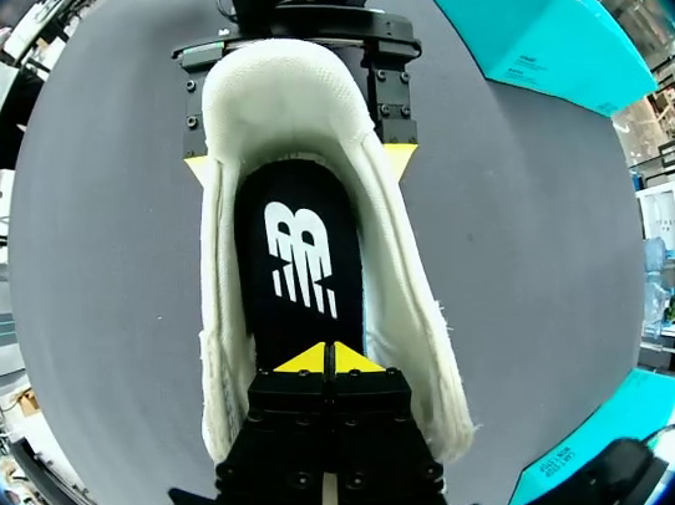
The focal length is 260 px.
Q1. Quick check: how far is the black insole at pixel <294, 253> from point <331, 177>?
A1. Roughly 4.1 cm.

Q2. Which of point <258, 430> or point <331, 177> is the shorter distance from the camera?
A2. Point <258, 430>.

Q3. does the camera sit more than 7 cm from the black insole at pixel <294, 253>
(yes/no)
A3. Yes.

